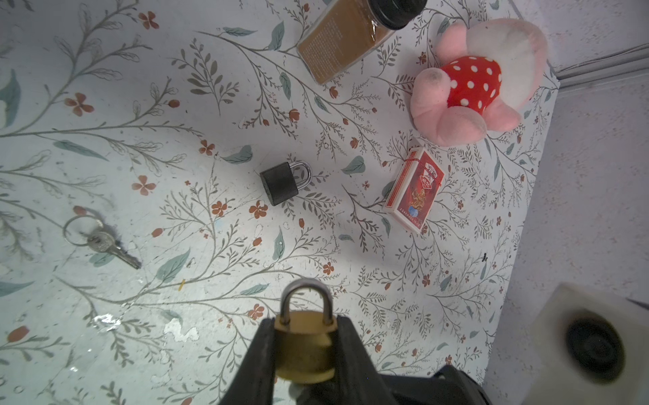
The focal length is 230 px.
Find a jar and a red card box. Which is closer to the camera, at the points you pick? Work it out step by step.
Jar: at (345, 38), depth ≈ 17.0 cm
Red card box: at (414, 189), depth ≈ 28.4 cm
Compare the depths: 17.0 < 28.4
Closer: jar
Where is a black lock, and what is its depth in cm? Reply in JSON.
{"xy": [281, 182], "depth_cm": 21.3}
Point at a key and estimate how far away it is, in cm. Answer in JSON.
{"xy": [105, 241], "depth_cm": 16.6}
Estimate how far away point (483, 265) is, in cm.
41.2
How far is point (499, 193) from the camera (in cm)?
41.3
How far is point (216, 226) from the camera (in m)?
0.20
